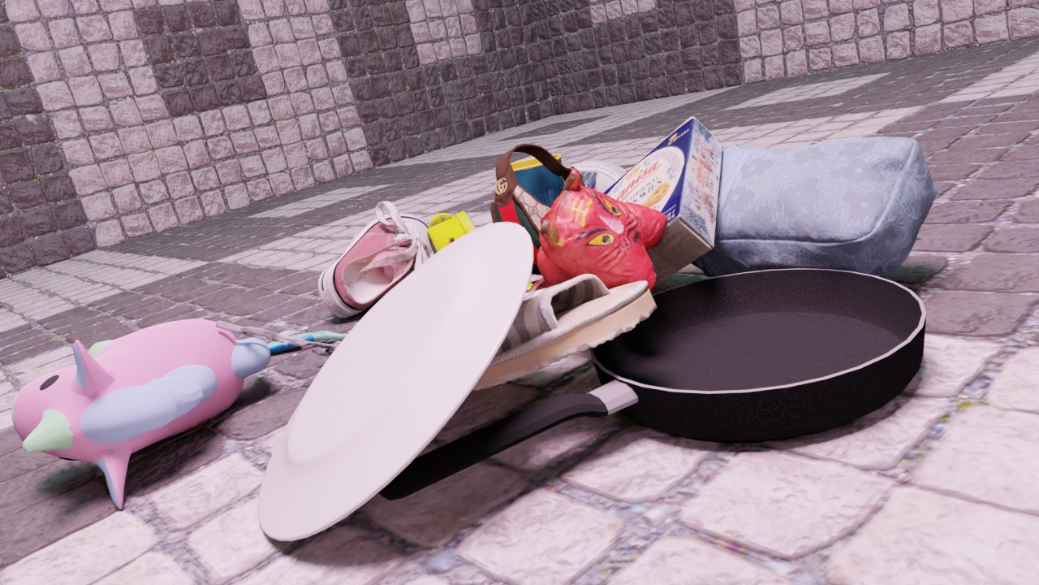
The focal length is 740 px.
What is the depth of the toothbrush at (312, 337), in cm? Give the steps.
Opposite edges: (268, 346), (347, 331)
Actual span parallel to the image plane ≈ 8.4 cm
Apparent span = sqrt((347 - 268)^2 + (346 - 331)^2) = 80 px
Depth = focal length * actual span / apparent span = 740 * 8.4 / 80 = 77.7 cm
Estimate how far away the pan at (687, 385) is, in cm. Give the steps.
Opposite edges: (411, 461), (908, 385)
Actual span parallel to the image plane ≈ 30.7 cm
Apparent span = sqrt((908 - 411)^2 + (461 - 385)^2) = 503 px
Depth = focal length * actual span / apparent span = 740 * 30.7 / 503 = 45.2 cm
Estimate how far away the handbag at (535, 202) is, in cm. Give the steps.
Opposite edges: (540, 146), (509, 222)
Actual span parallel to the image plane ≈ 8.7 cm
Apparent span = sqrt((540 - 509)^2 + (222 - 146)^2) = 82 px
Depth = focal length * actual span / apparent span = 740 * 8.7 / 82 = 78.5 cm
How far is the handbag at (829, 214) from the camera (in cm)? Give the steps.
Opposite edges: (717, 203), (933, 201)
Actual span parallel to the image plane ≈ 17.6 cm
Apparent span = sqrt((933 - 717)^2 + (203 - 201)^2) = 216 px
Depth = focal length * actual span / apparent span = 740 * 17.6 / 216 = 60.3 cm
